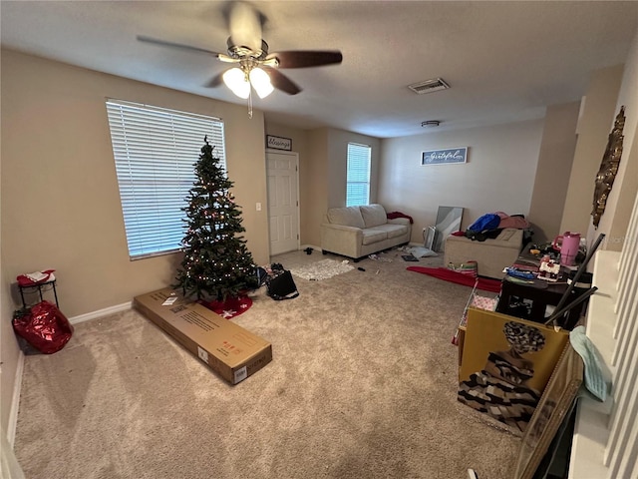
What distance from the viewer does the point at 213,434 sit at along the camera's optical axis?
1.51 m

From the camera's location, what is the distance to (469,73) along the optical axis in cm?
247

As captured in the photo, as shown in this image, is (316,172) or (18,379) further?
(316,172)

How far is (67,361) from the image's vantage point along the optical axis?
2.08 meters

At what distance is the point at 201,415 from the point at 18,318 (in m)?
1.83

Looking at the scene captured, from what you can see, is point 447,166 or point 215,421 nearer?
point 215,421

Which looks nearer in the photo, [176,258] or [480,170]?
[176,258]

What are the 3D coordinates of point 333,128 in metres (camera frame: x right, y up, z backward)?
(0.27, 2.11, -4.97)

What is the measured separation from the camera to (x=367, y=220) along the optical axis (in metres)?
5.52

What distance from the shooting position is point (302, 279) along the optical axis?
3.83 metres

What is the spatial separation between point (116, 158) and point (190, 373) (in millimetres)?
2284

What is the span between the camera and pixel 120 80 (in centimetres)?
262

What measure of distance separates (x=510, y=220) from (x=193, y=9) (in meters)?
4.42

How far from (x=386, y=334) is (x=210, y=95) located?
3.35 m

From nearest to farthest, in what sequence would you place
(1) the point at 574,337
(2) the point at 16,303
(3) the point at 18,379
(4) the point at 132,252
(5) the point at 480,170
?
(1) the point at 574,337
(3) the point at 18,379
(2) the point at 16,303
(4) the point at 132,252
(5) the point at 480,170

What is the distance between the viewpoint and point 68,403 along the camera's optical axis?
5.59 feet

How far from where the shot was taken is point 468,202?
5.12m

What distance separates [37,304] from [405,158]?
20.0ft

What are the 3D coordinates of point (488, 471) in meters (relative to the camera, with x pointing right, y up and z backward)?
(0.86, -1.18, -1.33)

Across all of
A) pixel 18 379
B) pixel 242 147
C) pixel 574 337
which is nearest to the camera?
pixel 574 337

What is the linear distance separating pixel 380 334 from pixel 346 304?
65 centimetres

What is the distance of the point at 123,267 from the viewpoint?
2.86 m

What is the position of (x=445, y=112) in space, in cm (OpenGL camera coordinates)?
(182, 184, -379)
